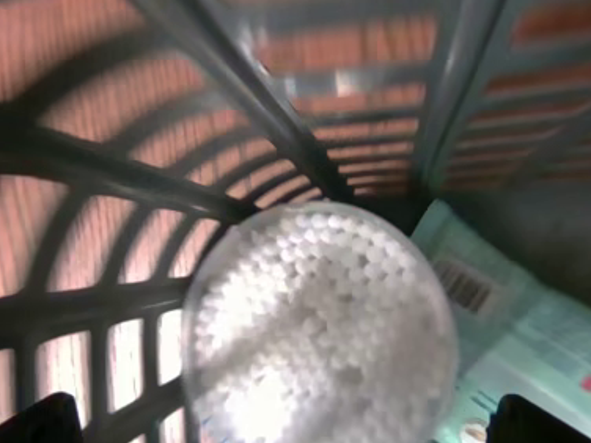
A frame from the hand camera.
closer to camera (the point at column 271, row 8 vs the point at column 139, row 205): The point at column 271, row 8.
camera-to-point at column 486, row 340 distance: 201 mm.
nearer to lens (the point at column 409, row 226 / the point at column 247, row 69): The point at column 247, row 69.
